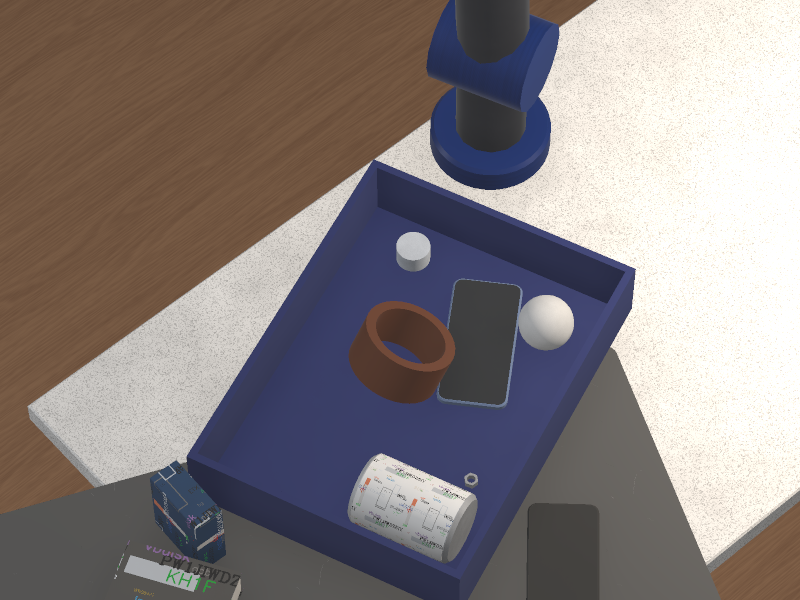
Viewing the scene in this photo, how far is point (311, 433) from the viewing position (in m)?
3.41

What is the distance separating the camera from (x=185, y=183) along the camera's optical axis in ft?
15.54

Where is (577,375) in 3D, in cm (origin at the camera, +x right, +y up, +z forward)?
(17.7, -7.5, 337.4)

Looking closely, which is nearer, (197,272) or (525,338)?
(525,338)

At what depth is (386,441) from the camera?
3407 mm

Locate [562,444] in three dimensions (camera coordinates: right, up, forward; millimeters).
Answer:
(164, -146, 3408)

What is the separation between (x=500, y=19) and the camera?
3.36 m

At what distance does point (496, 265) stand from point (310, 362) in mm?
226

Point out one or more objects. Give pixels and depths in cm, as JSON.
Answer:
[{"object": "cap", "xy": [413, 251], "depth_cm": 350.6}, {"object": "ball", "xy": [546, 322], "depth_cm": 342.2}]

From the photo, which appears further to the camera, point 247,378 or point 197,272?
point 197,272

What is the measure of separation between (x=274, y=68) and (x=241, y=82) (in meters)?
0.05

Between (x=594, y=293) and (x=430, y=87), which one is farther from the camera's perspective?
(x=430, y=87)

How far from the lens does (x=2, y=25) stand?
4.89 m

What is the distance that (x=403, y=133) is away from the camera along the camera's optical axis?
4.78m

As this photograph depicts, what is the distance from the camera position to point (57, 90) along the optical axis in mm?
4824

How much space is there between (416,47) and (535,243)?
1431 mm

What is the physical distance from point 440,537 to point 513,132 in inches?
19.40

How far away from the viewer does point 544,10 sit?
4899 mm
